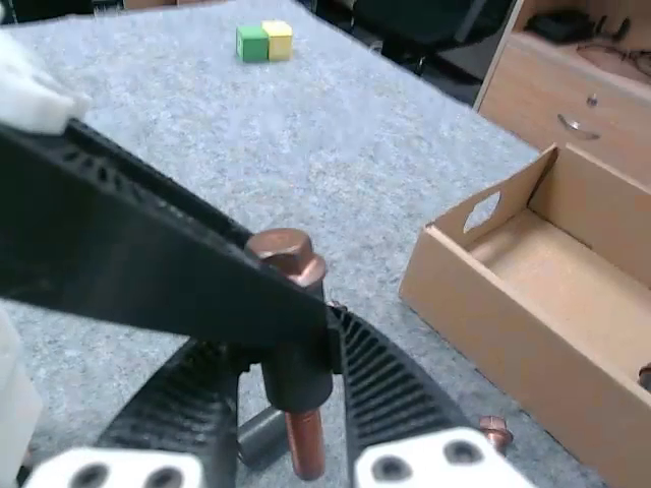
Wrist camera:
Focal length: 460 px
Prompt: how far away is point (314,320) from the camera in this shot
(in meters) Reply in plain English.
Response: Looks like 0.117 meters.

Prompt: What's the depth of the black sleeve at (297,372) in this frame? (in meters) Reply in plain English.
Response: Roughly 0.122 meters.

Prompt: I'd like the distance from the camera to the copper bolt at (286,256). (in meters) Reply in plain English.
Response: That's 0.112 meters.

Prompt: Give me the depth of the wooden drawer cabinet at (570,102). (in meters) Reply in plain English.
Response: It's roughly 0.958 meters from the lens.

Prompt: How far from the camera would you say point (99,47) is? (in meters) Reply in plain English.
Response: 0.527 meters from the camera.

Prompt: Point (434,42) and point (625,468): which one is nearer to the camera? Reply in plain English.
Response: Pretty sure it's point (625,468).

